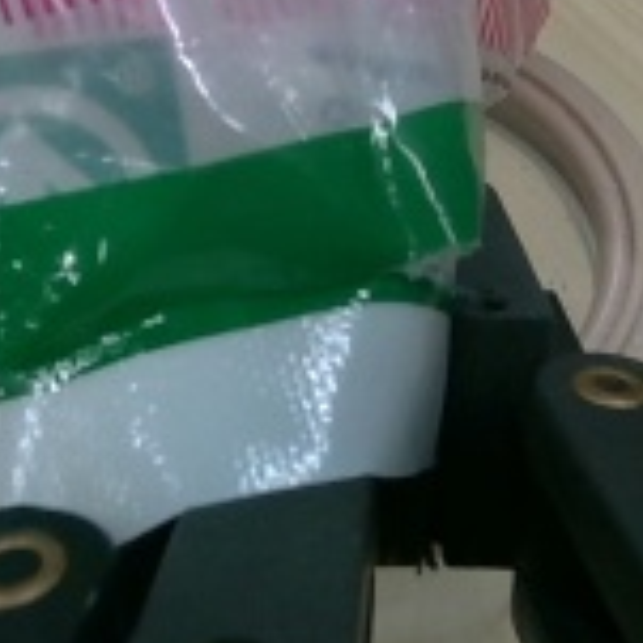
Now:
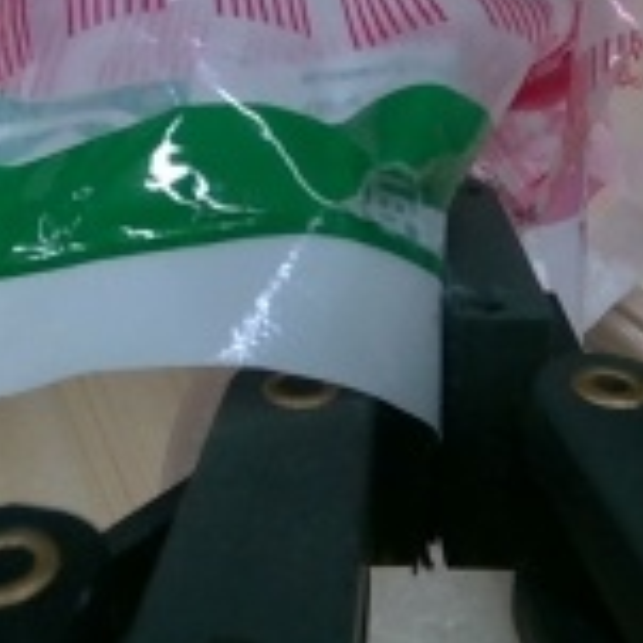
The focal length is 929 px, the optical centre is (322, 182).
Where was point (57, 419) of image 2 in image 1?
hidden
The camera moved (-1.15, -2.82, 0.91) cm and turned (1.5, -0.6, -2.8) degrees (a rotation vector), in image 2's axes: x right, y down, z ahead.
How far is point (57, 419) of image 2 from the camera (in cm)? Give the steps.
In image 1: hidden, so can't triangulate
Depth by eye: about 21.2 cm
